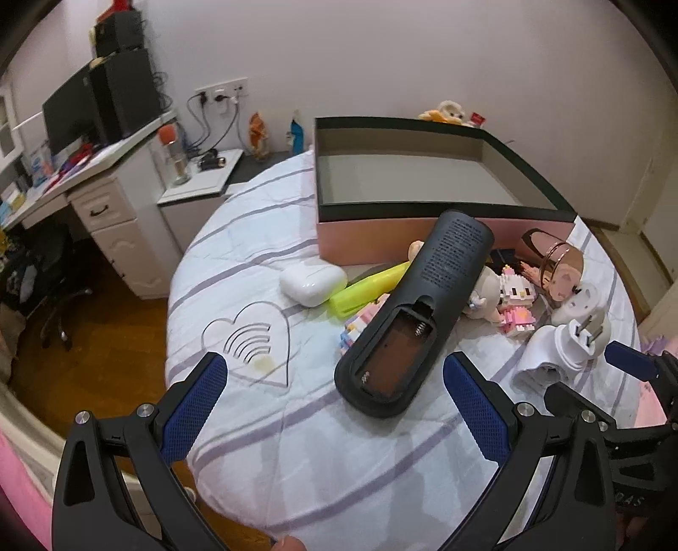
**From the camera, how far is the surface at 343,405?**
About 5.6in.

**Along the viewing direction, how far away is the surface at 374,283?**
About 7.2in.

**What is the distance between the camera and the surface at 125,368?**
About 33.4in.

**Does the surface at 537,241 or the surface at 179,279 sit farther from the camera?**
The surface at 179,279.

